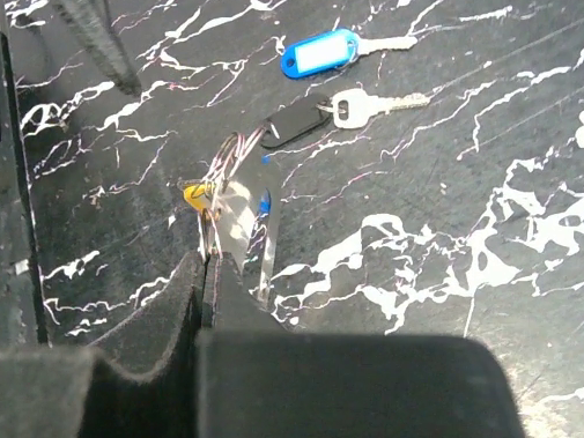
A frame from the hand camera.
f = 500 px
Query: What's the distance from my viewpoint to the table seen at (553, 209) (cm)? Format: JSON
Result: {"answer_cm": 25.0}
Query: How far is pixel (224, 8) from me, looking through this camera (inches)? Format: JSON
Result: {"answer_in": 13.9}
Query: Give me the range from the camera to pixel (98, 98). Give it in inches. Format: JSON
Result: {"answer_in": 13.9}
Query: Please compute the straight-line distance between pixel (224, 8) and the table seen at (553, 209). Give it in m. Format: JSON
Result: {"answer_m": 0.247}
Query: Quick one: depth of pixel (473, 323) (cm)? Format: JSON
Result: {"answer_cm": 24.1}
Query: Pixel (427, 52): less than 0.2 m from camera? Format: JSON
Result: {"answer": false}
